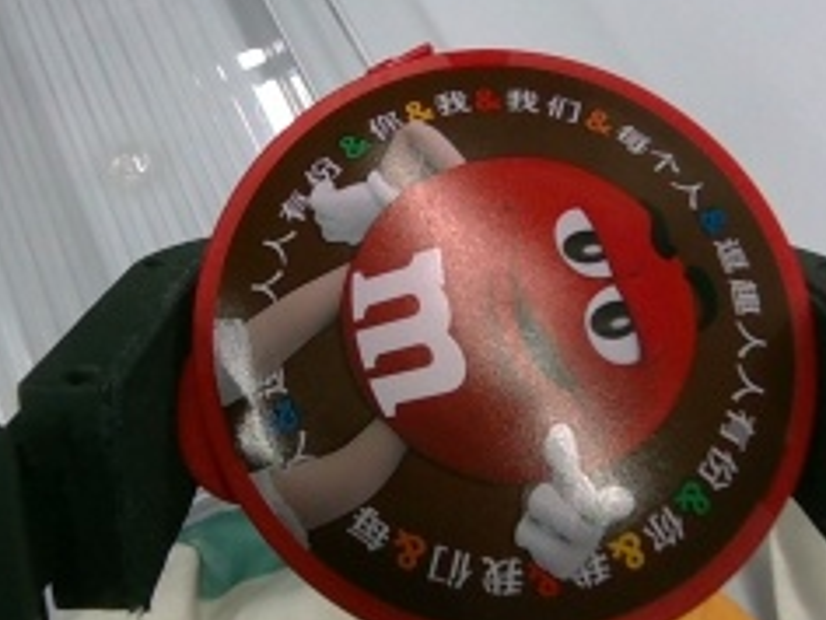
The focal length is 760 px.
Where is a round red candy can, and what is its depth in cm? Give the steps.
Position in the image: (498, 397)
Edges: (226, 214), (789, 496)
Size in pixels = √((789 - 226)² + (496 - 214)²) = 630 px
Actual size ≈ 6.6 cm
Distance = focal length × actual size / size in pixels = 760 × 6.6 / 630 = 8.0 cm
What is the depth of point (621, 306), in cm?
8.2
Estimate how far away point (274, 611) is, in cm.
19.7
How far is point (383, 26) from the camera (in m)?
0.312
